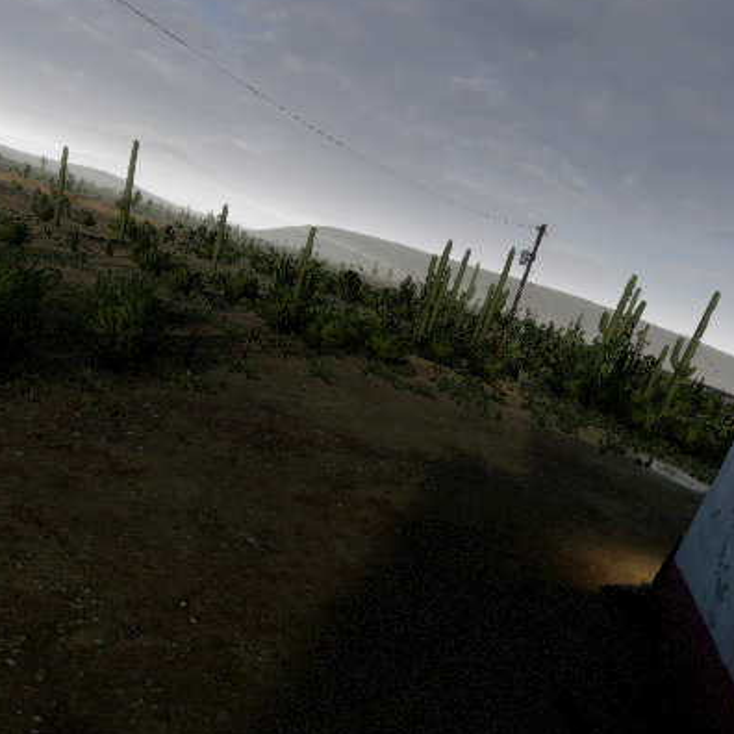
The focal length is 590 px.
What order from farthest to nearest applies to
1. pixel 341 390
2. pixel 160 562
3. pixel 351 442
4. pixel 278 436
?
pixel 341 390
pixel 351 442
pixel 278 436
pixel 160 562

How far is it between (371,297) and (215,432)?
5580 centimetres

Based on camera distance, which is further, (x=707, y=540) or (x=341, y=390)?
(x=341, y=390)

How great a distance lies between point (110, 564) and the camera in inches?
231

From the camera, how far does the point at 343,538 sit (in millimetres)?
7937

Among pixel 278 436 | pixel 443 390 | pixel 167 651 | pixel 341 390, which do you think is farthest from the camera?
pixel 443 390

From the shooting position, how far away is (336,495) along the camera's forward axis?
9333 mm

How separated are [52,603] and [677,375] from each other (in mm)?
51948

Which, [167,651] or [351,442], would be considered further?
[351,442]

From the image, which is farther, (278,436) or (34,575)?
(278,436)

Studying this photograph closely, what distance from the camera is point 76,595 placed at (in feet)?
17.4

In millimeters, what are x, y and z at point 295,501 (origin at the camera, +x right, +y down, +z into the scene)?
(-1078, 2061, 8716)

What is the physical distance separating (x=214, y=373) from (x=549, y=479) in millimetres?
9252

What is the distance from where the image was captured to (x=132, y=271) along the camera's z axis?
3692 cm

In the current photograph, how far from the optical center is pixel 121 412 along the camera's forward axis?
10.5 metres

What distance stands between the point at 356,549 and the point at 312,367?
11.9 m

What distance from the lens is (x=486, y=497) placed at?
37.1ft

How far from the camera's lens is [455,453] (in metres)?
14.7

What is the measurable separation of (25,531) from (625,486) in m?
16.0

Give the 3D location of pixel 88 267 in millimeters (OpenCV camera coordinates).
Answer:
(-14952, -5049, 32722)

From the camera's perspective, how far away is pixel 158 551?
20.9 ft

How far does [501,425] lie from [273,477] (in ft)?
44.6

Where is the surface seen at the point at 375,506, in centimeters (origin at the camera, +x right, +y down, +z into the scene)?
(13, 231, 937)
